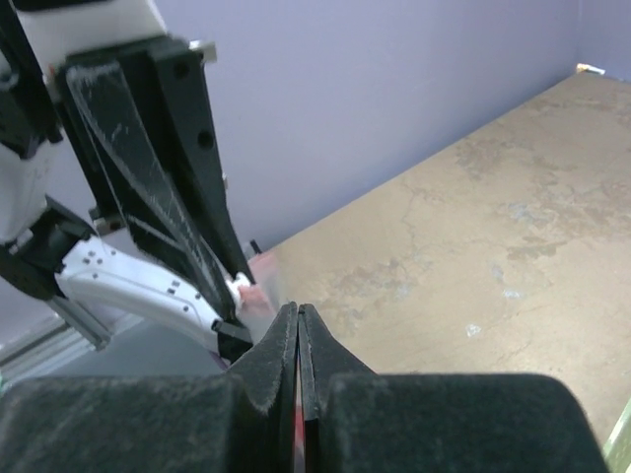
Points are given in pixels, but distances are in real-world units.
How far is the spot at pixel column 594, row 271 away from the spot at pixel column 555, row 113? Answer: Around 36.7 centimeters.
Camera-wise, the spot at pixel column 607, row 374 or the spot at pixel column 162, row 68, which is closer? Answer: It's the spot at pixel column 162, row 68.
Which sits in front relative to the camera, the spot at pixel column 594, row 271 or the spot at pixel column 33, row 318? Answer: The spot at pixel column 594, row 271 is closer.
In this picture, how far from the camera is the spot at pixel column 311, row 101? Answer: Around 68.6 centimeters.
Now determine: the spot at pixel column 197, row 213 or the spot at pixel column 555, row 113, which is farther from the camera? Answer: I think the spot at pixel column 555, row 113.
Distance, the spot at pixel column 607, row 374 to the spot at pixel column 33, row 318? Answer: About 94.9 centimeters, straight-line.
